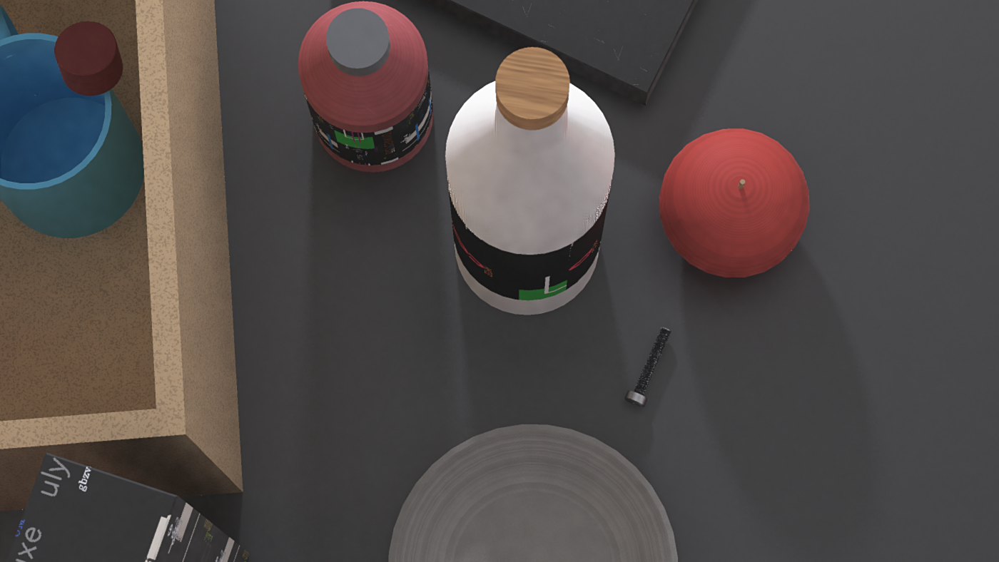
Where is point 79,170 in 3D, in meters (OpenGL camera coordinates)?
(-0.202, 0.053, -1.137)

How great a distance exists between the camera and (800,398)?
4.021ft

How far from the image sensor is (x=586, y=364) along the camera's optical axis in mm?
1229

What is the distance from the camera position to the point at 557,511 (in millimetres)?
1210

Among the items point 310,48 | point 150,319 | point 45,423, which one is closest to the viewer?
point 45,423

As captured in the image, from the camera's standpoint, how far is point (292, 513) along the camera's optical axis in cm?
121.5

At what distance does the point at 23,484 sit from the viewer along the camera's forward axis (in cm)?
111.9

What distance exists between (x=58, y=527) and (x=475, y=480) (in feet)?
1.01

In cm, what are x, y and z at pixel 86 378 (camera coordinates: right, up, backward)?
(-21.4, -5.1, -122.6)

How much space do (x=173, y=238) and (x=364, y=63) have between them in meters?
0.15

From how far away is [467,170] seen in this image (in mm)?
1040

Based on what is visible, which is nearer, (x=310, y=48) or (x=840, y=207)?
(x=310, y=48)

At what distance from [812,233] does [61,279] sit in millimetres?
395

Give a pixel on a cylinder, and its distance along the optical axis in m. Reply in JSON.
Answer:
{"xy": [88, 58], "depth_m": 1.122}

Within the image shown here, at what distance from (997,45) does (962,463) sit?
227 millimetres

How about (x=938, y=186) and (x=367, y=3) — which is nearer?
(x=367, y=3)

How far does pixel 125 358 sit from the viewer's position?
48.34 inches

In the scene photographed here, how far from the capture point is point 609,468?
3.932ft

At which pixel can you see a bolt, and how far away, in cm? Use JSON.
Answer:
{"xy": [648, 370], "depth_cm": 122.0}
